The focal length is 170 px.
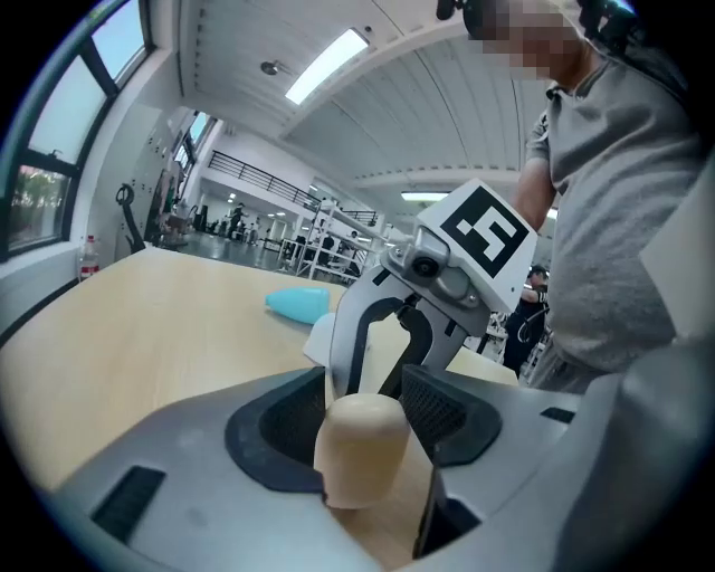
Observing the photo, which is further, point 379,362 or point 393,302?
point 379,362

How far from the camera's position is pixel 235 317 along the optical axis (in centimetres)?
27.1

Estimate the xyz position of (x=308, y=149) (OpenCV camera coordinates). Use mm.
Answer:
(-1080, -2790, 2812)

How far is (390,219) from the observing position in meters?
5.084

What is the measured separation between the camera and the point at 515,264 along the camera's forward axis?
0.089 metres

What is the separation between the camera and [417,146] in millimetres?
2060

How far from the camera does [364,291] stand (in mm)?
123

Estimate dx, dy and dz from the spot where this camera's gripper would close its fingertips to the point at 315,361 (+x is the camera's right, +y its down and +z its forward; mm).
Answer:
(-78, 63, 130)

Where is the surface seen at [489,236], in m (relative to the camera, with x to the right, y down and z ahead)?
(0.084, -0.032, 0.093)

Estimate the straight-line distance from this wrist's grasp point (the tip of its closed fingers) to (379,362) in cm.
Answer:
22.6

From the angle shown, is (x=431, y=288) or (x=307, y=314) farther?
(x=307, y=314)

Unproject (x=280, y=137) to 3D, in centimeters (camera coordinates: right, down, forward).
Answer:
(-146.8, -268.4, 230.6)

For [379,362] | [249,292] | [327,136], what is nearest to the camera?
[379,362]

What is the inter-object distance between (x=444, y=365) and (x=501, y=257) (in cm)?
8.4

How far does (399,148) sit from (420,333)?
3.109m

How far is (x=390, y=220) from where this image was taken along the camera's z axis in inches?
200.76

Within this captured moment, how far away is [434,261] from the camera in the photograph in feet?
0.328

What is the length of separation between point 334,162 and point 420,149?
6.333 feet

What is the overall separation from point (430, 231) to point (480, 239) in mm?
34

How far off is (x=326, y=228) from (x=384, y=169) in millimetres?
1675

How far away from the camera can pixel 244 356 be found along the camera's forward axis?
7.60 inches

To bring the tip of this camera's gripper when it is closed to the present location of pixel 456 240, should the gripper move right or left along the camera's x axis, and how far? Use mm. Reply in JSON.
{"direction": "right", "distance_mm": 51}

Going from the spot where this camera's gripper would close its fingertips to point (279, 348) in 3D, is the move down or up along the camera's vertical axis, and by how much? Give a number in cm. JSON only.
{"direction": "down", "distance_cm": 4.7}

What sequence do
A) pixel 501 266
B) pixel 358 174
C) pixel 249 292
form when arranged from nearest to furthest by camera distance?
pixel 501 266 → pixel 249 292 → pixel 358 174

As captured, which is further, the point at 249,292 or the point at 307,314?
the point at 249,292

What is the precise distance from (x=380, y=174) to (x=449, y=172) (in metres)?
1.494

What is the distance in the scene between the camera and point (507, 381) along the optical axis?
35.8 cm
